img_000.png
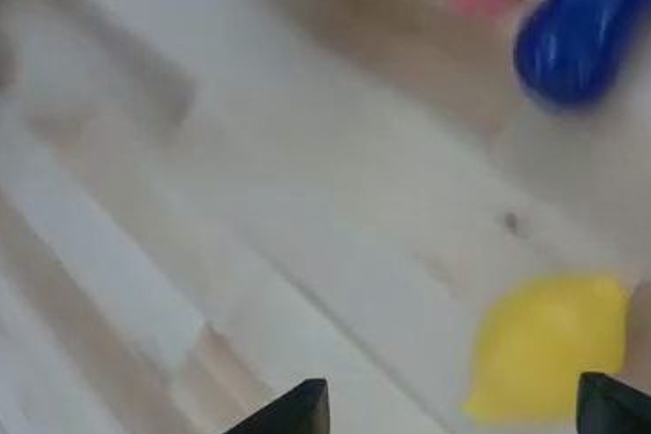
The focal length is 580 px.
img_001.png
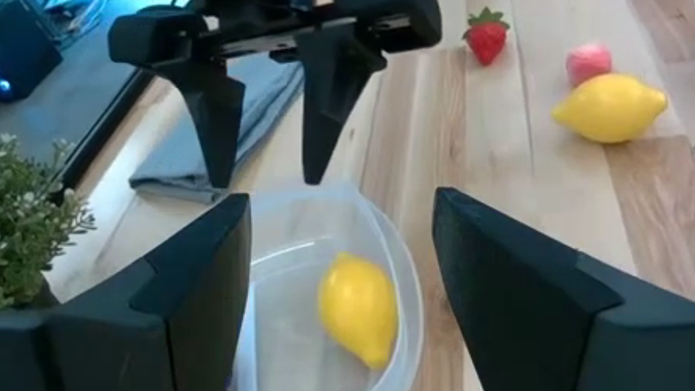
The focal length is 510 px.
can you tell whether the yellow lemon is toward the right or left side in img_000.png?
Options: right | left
right
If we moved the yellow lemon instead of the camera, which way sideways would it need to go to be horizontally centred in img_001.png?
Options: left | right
left
